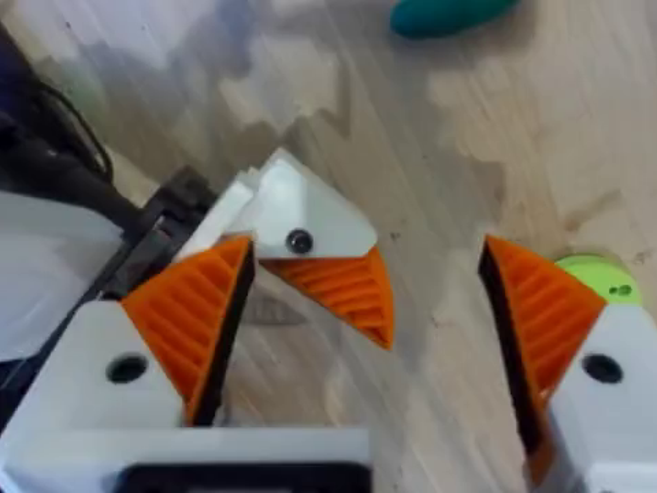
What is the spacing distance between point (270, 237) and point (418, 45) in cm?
19.9

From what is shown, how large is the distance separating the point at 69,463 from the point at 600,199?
0.369m

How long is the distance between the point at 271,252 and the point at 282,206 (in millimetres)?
19

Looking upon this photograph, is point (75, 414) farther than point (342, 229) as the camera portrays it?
No

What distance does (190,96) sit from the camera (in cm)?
34.3

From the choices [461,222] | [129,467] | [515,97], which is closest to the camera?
[129,467]

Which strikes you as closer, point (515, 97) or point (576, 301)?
point (576, 301)

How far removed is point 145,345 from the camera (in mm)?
124

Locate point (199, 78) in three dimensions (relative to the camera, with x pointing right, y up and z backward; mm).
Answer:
(-86, 112, -338)

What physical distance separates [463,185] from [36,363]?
281 mm

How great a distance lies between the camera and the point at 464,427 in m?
0.448

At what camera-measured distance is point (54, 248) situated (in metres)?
0.158

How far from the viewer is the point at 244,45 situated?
1.079 ft

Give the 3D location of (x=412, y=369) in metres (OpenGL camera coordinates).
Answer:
(0.072, -0.104, -0.424)

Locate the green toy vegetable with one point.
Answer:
(449, 14)

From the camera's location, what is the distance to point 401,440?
45.6 cm

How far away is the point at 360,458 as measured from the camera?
9.2 centimetres

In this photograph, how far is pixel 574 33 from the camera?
31.7 centimetres
